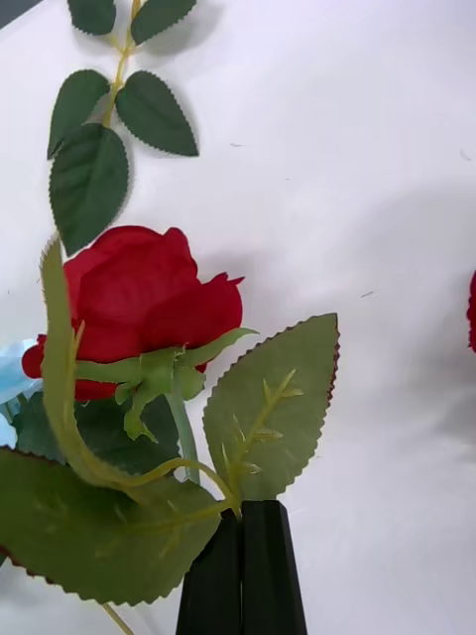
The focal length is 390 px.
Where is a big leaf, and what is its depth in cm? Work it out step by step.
Location: (89, 177)
Endpoints: (88, 124), (88, 242)
Size in pixels = 242 - 124 = 118 px
Real size ≈ 6.8 cm
Depth = focal length · real size / size in pixels = 390 · 6.8 / 118 = 22.5 cm
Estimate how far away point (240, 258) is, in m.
0.215
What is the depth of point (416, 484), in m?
0.198
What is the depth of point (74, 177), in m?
0.225
